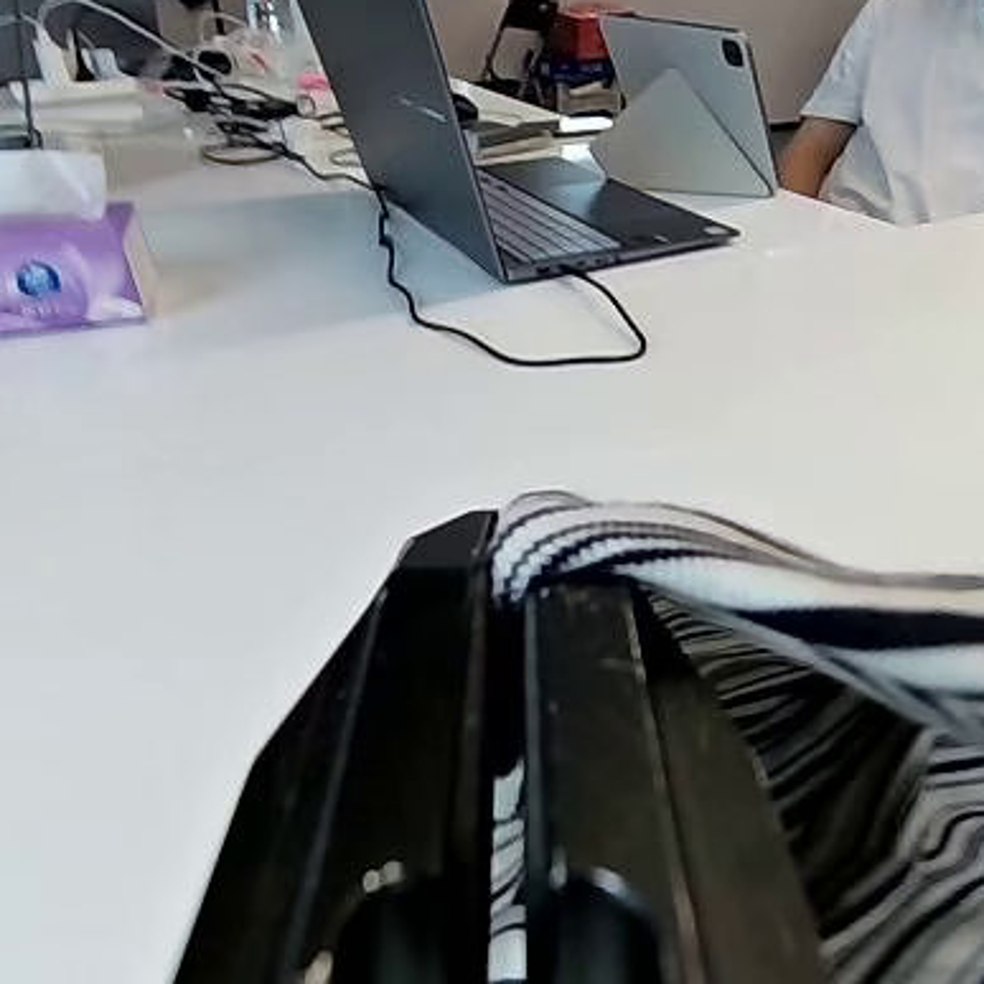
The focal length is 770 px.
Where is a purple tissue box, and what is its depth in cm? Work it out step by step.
Position in the image: (11, 275)
Endpoints: (37, 219), (51, 328)
Size in pixels = sqrt((51 - 37)^2 + (328 - 219)^2) = 110 px
Real size: about 7.4 cm
Distance = focal length * real size / size in pixels = 770 * 7.4 / 110 = 51.8 cm
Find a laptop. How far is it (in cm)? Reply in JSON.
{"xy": [532, 219], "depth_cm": 77.3}
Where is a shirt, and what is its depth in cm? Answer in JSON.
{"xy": [972, 100], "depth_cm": 112.4}
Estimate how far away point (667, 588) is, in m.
0.08
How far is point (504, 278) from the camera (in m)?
0.65
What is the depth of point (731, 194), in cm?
87.9
